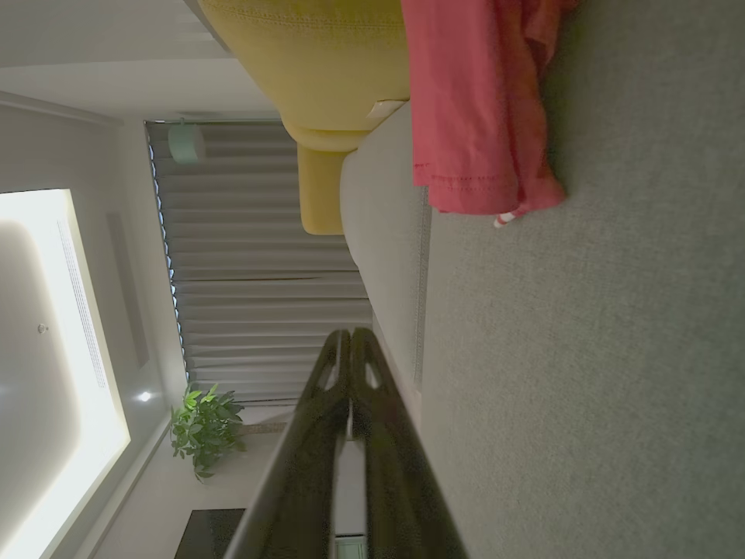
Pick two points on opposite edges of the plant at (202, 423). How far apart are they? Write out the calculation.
Physical size ≈ 65.7 cm
Edge pixels: (184, 399), (226, 454)
Apparent size = √((226 - 184)² + (454 - 399)²) = 69 px
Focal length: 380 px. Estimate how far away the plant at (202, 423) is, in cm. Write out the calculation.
Depth = focal length · physical size / apparent size = 380 · 65.7 / 69 = 361.8 cm
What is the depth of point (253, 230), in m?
3.85
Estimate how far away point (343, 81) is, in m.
0.68
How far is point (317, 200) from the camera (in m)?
2.91
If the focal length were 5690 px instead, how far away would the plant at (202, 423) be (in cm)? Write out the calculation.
Depth = focal length · physical size / apparent size = 5690 · 65.7 / 69 = 5417.9 cm
